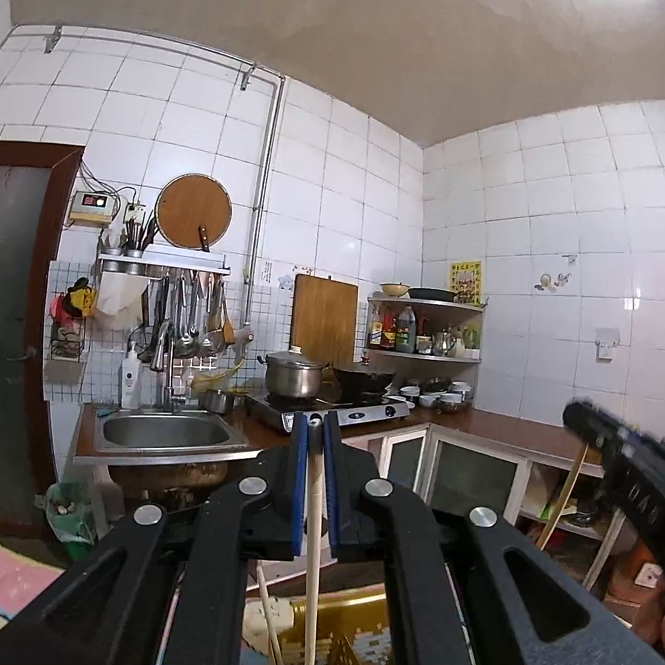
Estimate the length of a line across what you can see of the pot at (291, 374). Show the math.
Real size: about 23.1 cm
Edge pixels: (266, 372), (322, 372)
Size in pixels = 322 - 266 = 56 px
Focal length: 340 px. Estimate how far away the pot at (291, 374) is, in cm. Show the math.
Distance = focal length * real size / size in pixels = 340 * 23.1 / 56 = 140.3 cm
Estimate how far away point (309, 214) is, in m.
1.796
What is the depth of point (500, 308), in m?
1.855
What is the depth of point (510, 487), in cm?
118.1
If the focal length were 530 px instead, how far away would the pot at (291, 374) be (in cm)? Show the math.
Distance = focal length * real size / size in pixels = 530 * 23.1 / 56 = 218.6 cm
